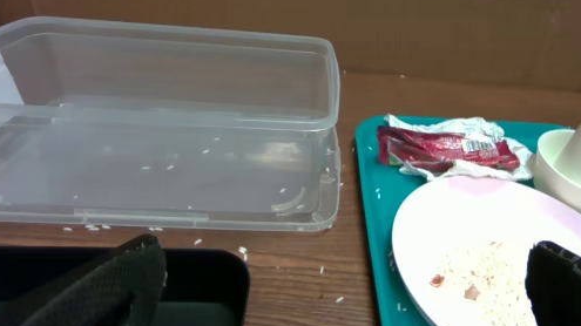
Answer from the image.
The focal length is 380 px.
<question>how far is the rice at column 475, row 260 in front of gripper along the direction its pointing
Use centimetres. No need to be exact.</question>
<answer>Around 15 cm.</answer>
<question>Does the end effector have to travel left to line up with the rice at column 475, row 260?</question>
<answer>No.</answer>
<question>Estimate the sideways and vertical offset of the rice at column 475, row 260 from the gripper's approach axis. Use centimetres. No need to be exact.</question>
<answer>Right: 10 cm, then down: 16 cm.</answer>
